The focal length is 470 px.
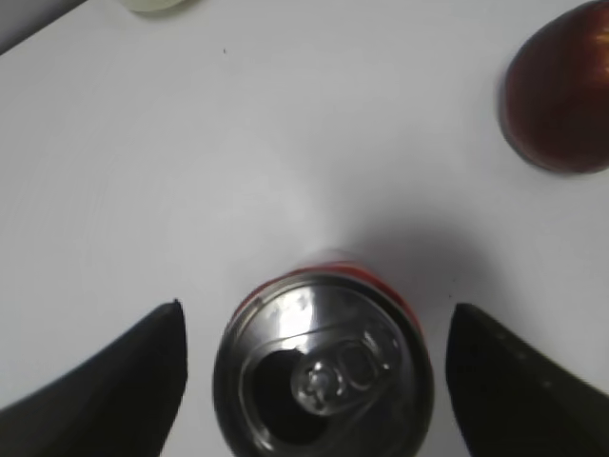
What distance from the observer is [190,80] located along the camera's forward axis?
25.2 centimetres

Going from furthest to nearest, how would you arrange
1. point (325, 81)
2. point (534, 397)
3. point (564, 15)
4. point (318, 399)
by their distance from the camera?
point (325, 81) → point (564, 15) → point (318, 399) → point (534, 397)

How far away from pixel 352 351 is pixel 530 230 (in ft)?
0.52

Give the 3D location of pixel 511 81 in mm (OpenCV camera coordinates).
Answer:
(95, -63, 220)

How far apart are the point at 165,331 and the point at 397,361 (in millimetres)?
53

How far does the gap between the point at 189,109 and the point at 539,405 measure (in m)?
0.22

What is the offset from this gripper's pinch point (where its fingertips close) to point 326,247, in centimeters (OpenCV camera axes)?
(0.8, -1.6, 11.8)

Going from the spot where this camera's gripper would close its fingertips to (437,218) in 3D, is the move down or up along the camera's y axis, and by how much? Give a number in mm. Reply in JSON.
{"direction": "up", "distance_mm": 31}

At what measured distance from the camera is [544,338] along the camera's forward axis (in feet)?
0.74

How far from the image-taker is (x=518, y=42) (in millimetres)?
239

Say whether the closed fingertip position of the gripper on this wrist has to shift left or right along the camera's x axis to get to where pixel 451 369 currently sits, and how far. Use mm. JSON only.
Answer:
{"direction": "right", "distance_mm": 34}

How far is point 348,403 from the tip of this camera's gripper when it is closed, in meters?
0.02

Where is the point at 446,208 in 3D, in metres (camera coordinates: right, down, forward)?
(0.069, -0.003, 0.232)

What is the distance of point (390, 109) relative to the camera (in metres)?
0.24

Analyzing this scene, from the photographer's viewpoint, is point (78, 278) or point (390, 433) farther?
point (78, 278)

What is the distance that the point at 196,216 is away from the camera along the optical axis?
9.71 inches

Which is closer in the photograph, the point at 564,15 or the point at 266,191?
the point at 564,15

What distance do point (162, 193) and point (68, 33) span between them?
10.5 centimetres

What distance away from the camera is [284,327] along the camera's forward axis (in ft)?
0.36

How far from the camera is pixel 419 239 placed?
0.766 feet

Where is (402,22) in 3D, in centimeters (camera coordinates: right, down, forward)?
(4.9, -9.9, 24.1)

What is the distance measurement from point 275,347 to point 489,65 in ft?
0.64

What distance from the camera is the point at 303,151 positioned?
24.4 centimetres

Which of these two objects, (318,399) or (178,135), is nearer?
(318,399)

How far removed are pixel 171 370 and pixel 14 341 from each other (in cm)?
19.5

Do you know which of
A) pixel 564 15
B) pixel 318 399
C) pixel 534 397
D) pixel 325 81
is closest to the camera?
pixel 534 397

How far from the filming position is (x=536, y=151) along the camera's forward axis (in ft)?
0.70
